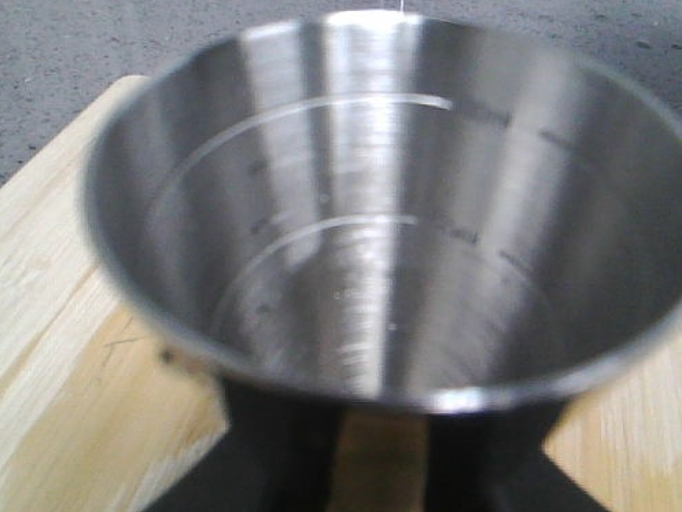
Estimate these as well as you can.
Query: How far are the point at column 668, row 232 and the point at column 583, row 445 from each other? I need it in cm.
Result: 10.4
Query: I want to know how far the point at column 144, row 70 is from the camera. I need it in cm.
Result: 32.5
Query: What distance is the point at column 645, row 213 from the camera at? I need it in cm.
Result: 7.9
Query: Find the depth of the point at column 192, row 309. I need it in cm.
Result: 9.1
Query: Estimate how far from the lens the point at column 583, row 445 is. I need it in cm.
Result: 16.3
